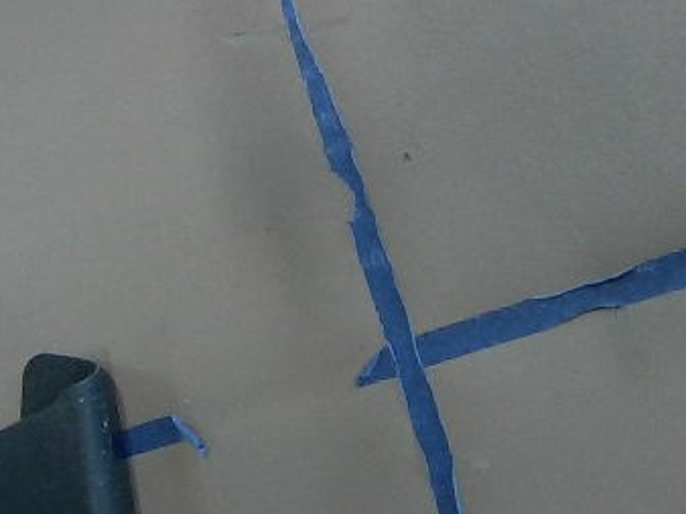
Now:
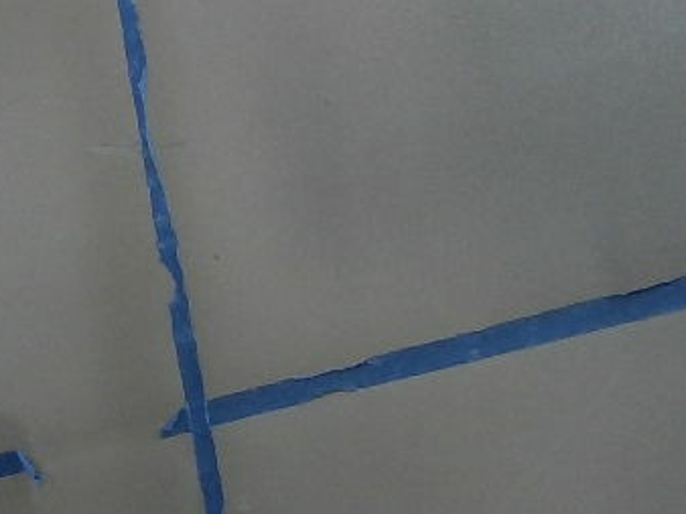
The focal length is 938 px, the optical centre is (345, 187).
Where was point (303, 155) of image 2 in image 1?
[514, 14]
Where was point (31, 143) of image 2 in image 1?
[143, 43]
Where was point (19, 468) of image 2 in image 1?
[177, 437]
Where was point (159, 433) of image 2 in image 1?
[355, 382]
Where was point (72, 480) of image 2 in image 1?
[246, 447]
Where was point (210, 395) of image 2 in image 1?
[418, 328]
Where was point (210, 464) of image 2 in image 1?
[428, 414]
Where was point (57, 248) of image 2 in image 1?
[193, 168]
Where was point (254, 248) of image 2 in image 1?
[459, 141]
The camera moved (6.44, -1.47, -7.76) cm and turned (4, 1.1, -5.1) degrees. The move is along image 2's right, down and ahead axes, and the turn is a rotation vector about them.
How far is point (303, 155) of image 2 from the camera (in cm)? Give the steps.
Same point in image 1: (514, 14)
Lens distortion: small
Corrected for the turn = (514, 14) rotated by (-4, -1.1, 5.1) degrees = (506, 96)
Parallax in x = 506 - 303 = 203 px
Pixels from centre = 506 - 345 = 161 px
Depth = (focal length * move right - pixels from centre * move ahead) / parallax = (938 * 6.44 - 161 * (-7.76)) / 203 = (6040.72 - (-1249.36)) / 203 = 7290.08 / 203 = 35.9 cm
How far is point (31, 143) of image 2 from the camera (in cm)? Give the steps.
Same point in image 1: (143, 43)
Lens distortion: small
Corrected for the turn = (143, 43) rotated by (-4, -1.1, 5.1) degrees = (137, 91)
Parallax in x = 137 - 31 = 106 px
Pixels from centre = 137 - 345 = -208 px
Depth = (focal length * move right - pixels from centre * move ahead) / parallax = (938 * 6.44 - (-208) * (-7.76)) / 106 = (6040.72 - 1614.08) / 106 = 4426.64 / 106 = 41.8 cm
